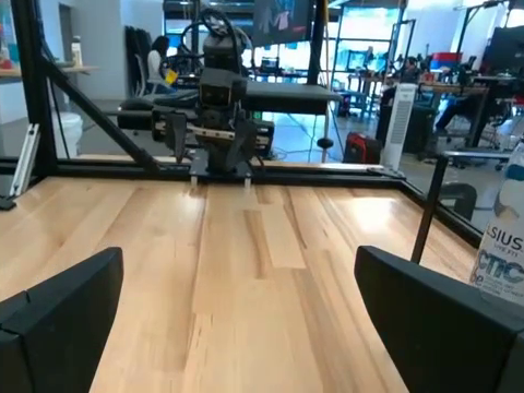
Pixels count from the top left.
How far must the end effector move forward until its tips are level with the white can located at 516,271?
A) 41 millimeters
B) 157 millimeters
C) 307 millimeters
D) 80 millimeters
D
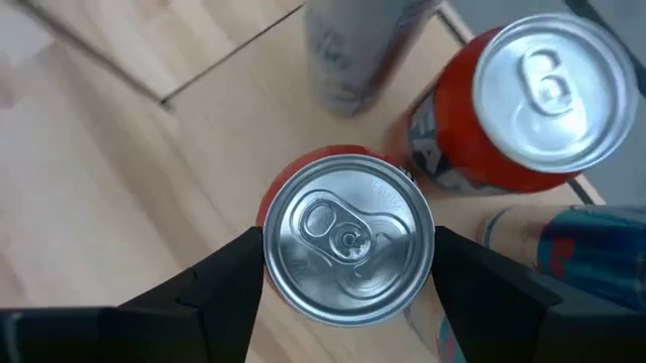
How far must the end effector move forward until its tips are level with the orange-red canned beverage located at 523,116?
9 millimeters
